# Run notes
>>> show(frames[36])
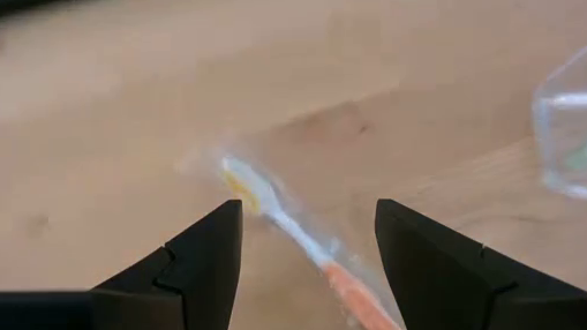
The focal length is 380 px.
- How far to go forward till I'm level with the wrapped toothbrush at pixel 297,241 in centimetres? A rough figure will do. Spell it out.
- Five centimetres.
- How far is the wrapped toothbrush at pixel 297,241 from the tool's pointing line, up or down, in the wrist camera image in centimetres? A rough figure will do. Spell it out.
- Down: four centimetres.
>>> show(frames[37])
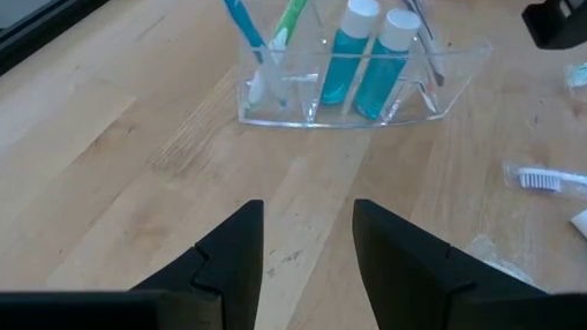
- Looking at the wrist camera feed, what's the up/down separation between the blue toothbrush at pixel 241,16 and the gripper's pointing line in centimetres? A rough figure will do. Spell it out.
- Up: five centimetres.
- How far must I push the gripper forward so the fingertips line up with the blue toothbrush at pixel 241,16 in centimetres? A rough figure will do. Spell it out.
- Fourteen centimetres.
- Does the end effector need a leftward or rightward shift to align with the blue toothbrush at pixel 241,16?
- Left.
